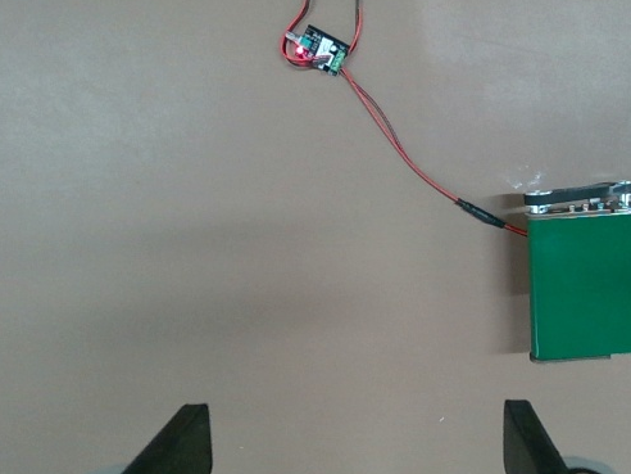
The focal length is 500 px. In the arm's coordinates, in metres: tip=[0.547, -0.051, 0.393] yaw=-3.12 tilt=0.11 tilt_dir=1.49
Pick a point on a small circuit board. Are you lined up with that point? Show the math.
Small circuit board: pixel (319, 46)
Going straight down, the gripper lands at: (386, 211)
Gap right in the image ≈ -0.065 m
Gap up in the image ≈ 0.176 m
Image right, in the arm's axes = (cos(yaw), sin(yaw)) = (cos(-3.12), sin(-3.12)) = (-1.000, -0.022)
Image up, in the arm's axes = (-sin(yaw), cos(yaw)) = (0.022, -1.000)
Move = gap right * image right + gap up * image up = -0.065 * (-1.000, -0.022) + 0.176 * (0.022, -1.000) = (0.069, -0.175) m
Target = tip + move = (0.547, -0.051) + (0.069, -0.175) = (0.616, -0.226) m
Length of the move = sqrt(0.069^2 + (-0.175)^2) = 0.188 m
Lined up (within 0.02 m)? 0.188 >= 0.02, so no
